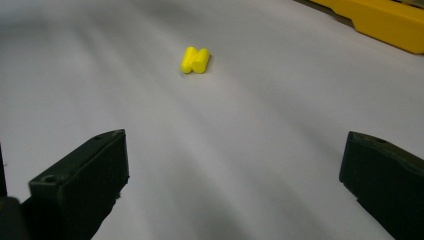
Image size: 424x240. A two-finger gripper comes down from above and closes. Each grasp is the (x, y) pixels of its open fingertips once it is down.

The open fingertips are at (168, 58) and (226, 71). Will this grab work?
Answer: Yes

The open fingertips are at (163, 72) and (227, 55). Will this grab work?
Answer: Yes

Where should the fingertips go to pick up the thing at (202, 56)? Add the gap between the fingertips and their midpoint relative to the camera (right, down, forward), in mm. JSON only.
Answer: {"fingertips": [[172, 64], [220, 64]], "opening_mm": 45, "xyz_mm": [-14, -50, 195]}

